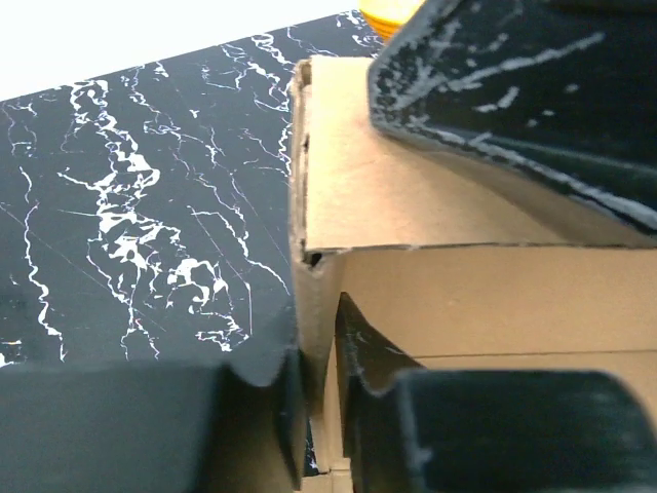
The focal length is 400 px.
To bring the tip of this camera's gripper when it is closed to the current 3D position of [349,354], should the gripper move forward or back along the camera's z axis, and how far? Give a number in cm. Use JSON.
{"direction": "back", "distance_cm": 6.2}

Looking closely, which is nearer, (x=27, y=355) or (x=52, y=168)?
(x=27, y=355)

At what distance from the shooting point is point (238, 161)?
1.156 feet

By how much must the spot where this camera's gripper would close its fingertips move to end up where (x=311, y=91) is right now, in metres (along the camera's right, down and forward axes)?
(-0.002, -0.055, -0.059)

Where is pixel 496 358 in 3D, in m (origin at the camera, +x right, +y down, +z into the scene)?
(0.094, 0.061, 0.225)

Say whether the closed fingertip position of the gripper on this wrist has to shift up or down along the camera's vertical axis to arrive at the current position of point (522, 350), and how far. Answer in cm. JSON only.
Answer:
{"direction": "down", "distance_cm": 3.7}

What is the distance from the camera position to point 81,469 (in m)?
0.029

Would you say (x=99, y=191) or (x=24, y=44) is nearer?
(x=99, y=191)

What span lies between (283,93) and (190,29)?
0.184 metres

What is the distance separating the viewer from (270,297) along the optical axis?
26.5cm

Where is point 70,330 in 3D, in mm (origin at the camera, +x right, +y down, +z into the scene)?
(-165, 51, 251)

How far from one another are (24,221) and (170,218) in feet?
0.381

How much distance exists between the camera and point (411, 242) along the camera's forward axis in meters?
0.065

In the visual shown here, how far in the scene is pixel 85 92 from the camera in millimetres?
427

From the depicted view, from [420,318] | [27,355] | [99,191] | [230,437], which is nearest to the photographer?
[230,437]

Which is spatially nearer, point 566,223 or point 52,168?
point 566,223

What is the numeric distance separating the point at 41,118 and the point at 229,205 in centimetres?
24.4

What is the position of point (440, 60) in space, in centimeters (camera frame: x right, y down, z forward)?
(1.7, -2.9, 6.0)

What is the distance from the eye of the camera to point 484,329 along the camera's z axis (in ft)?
0.699

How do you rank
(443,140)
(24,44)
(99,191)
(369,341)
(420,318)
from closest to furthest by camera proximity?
(443,140), (369,341), (420,318), (99,191), (24,44)

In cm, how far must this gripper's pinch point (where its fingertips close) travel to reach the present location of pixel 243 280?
13.7

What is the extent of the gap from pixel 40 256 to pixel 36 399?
1.037 ft

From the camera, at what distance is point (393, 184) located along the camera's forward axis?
7.2 cm

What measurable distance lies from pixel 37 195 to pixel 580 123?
15.40 inches

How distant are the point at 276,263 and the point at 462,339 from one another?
0.133 meters

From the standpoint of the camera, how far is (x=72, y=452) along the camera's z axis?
30 millimetres

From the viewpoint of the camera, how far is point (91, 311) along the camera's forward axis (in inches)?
10.19
